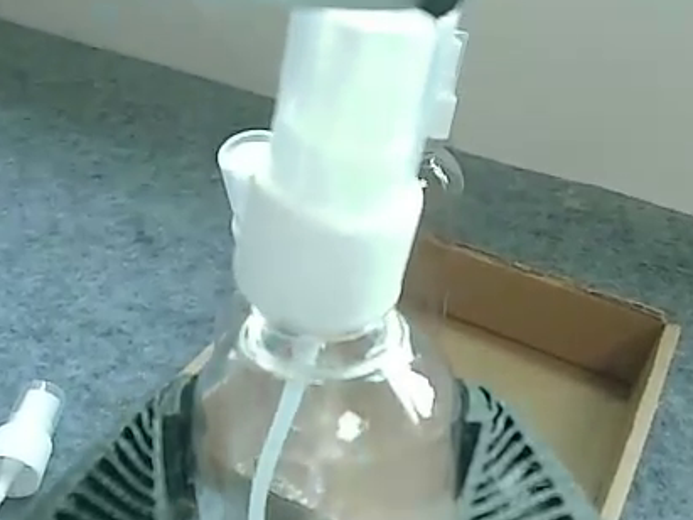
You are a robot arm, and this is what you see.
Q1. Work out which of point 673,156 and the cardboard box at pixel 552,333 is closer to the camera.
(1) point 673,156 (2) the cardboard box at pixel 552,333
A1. 2

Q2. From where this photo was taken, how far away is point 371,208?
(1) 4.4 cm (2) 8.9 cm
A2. 2

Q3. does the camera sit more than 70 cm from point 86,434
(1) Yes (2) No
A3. 2

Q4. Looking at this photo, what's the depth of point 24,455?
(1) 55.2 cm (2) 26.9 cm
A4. 2

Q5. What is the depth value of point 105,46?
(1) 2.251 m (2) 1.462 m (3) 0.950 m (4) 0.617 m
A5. 4

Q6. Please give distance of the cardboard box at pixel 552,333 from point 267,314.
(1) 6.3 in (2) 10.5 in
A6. 2

